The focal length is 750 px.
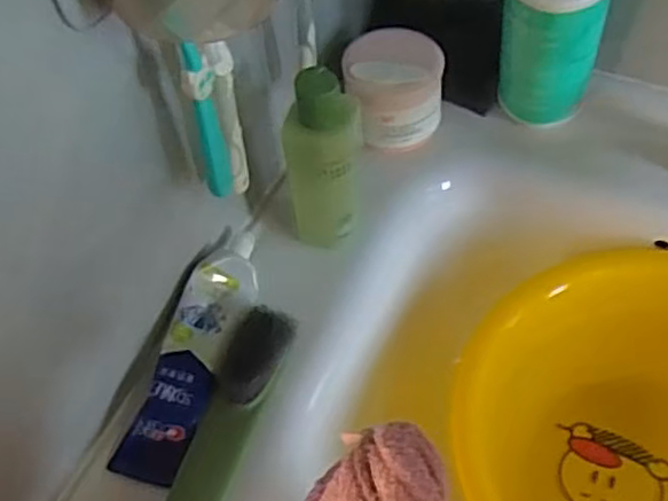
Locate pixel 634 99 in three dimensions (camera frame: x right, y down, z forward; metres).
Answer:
(0.239, -0.121, 0.588)

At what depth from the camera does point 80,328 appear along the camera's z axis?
420 millimetres

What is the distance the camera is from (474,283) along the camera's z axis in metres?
0.584

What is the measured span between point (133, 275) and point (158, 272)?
0.026m

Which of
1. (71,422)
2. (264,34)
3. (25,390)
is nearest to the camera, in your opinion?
(25,390)

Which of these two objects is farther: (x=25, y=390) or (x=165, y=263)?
(x=165, y=263)

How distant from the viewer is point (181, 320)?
19.07 inches

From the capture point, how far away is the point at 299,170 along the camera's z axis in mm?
471

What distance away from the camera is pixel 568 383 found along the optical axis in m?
0.579

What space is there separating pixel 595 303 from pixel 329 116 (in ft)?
0.888

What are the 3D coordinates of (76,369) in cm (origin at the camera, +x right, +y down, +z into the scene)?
(-14.5, 6.7, 42.8)

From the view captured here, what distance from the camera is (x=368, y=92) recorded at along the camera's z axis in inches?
21.78

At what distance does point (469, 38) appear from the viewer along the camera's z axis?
0.667 metres

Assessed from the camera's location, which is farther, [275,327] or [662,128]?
[662,128]

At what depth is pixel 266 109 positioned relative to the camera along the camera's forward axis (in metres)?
0.534

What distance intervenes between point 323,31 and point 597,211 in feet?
0.829

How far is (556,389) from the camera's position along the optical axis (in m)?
0.579

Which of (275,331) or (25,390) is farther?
(275,331)

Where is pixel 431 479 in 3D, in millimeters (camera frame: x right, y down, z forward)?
(38, 90, 296)

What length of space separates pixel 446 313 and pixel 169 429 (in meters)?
0.232

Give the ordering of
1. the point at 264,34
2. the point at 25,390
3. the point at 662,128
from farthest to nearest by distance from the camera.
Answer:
the point at 662,128 → the point at 264,34 → the point at 25,390

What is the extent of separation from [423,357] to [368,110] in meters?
0.191

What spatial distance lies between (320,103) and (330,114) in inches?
0.42
